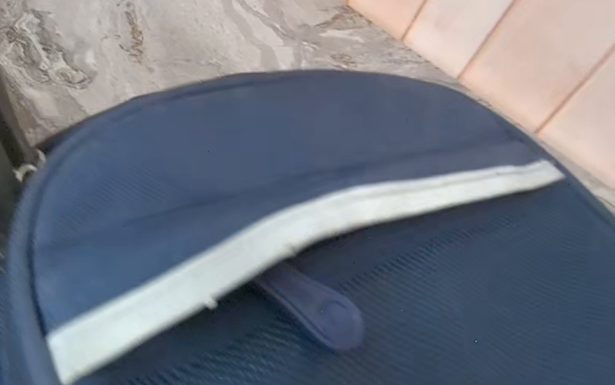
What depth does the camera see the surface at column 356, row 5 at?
Around 61.7 centimetres
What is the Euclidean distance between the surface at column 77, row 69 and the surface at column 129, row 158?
Around 29.6 centimetres
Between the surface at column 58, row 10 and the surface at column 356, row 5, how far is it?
Around 31.5 centimetres
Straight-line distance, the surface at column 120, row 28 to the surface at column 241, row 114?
Around 32.0 centimetres
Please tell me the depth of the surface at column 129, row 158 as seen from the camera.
Around 12.7 centimetres
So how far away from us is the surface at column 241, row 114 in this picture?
Around 16.4 centimetres
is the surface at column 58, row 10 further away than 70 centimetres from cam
No
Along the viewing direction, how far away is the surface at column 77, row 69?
Around 38.1 centimetres
